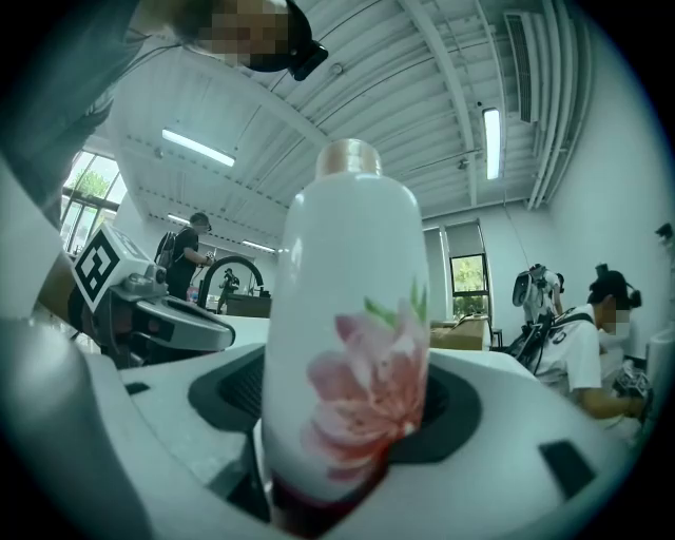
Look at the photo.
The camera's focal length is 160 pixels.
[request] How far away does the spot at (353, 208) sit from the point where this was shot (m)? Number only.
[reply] 0.055
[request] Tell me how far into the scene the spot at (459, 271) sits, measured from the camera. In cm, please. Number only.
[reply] 269.7
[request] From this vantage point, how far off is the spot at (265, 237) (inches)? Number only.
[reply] 191.1
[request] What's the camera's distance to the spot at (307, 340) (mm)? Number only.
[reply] 52
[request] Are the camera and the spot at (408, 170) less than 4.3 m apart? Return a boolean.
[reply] True
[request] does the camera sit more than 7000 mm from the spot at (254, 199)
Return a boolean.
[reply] False
